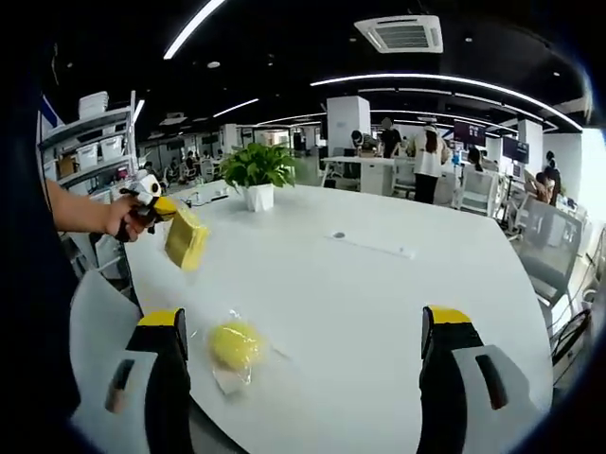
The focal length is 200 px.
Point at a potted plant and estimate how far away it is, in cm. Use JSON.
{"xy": [259, 167], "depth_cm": 82.7}
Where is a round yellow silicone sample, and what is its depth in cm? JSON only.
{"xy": [234, 340], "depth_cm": 25.1}
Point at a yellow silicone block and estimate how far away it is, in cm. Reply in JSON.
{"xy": [186, 240], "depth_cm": 27.0}
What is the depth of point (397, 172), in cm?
290.1
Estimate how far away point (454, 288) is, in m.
0.356
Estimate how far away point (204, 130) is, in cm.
534.5
